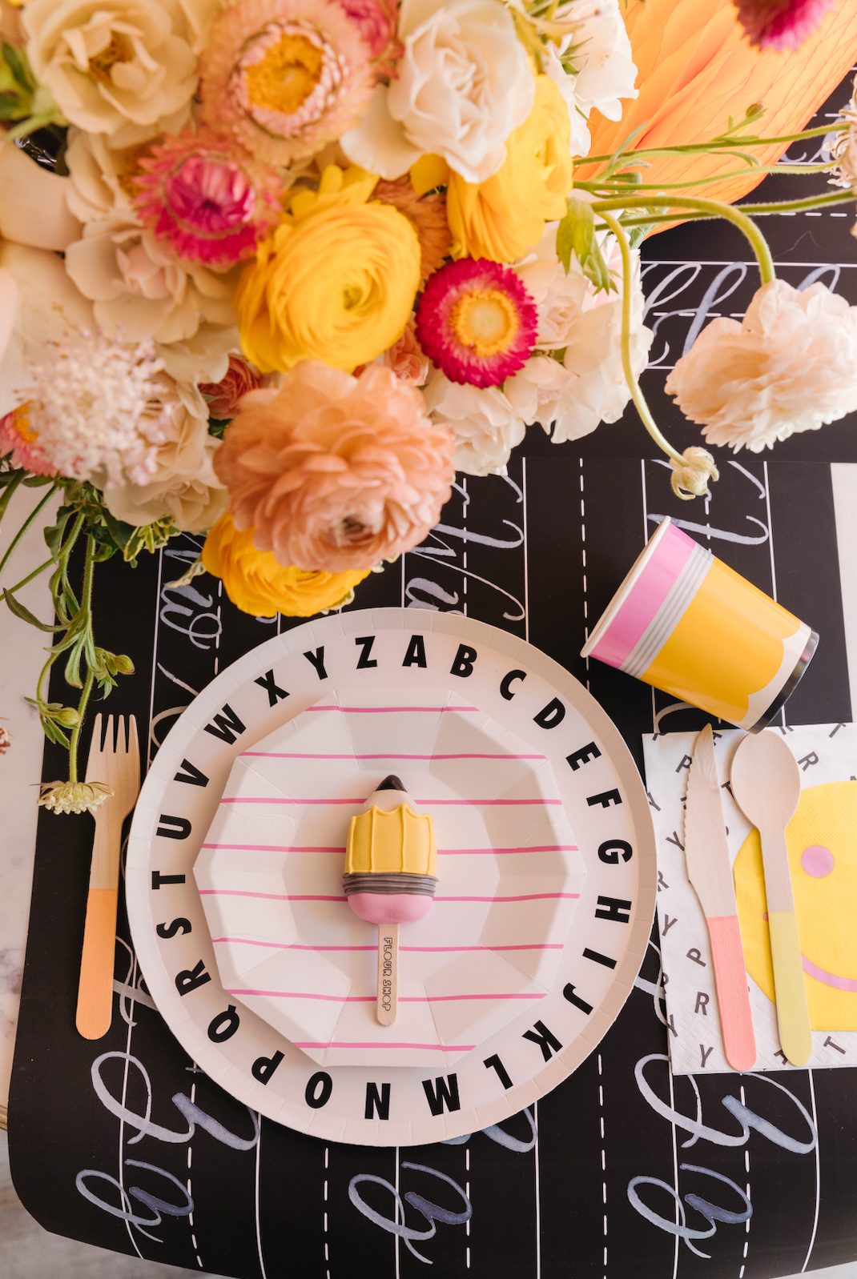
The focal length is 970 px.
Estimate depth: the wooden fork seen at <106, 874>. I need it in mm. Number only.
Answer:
483
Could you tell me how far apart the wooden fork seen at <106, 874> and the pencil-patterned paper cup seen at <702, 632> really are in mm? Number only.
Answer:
309
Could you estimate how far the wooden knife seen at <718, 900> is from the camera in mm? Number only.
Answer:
470
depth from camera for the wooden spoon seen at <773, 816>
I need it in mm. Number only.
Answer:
474
